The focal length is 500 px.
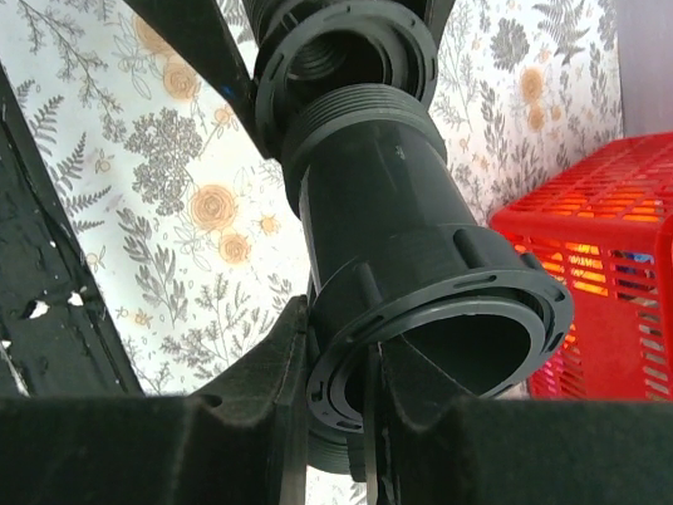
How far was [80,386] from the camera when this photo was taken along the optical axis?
40.4 cm

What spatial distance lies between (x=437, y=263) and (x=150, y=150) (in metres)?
0.346

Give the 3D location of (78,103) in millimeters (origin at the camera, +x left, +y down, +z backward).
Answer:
(192, -111, -366)

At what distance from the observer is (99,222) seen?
1.271 ft

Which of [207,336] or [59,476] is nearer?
[59,476]

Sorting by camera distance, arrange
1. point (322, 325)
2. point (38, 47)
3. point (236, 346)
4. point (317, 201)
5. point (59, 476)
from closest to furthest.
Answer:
point (59, 476), point (322, 325), point (317, 201), point (38, 47), point (236, 346)

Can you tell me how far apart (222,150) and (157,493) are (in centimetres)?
41.5

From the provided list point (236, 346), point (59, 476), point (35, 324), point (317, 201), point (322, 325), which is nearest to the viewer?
point (59, 476)

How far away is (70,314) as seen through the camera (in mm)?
393

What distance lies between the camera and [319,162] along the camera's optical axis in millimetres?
154

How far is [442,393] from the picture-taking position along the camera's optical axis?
79 mm

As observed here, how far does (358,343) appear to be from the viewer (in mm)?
110

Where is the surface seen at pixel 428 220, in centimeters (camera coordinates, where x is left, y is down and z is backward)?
(-2.4, -0.8, -12.6)

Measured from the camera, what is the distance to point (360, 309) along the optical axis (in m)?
0.106

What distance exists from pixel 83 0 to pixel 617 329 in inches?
21.25

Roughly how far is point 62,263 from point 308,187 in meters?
0.308

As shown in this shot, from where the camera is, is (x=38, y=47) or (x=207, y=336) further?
(x=207, y=336)

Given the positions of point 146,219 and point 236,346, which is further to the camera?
point 236,346

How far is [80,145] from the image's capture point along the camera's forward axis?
14.63 inches

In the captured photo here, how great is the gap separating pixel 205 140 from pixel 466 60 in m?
0.304

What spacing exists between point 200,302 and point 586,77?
565 mm

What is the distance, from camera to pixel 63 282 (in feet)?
1.266

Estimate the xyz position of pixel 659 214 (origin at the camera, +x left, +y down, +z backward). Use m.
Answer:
(-0.275, -0.033, -0.411)
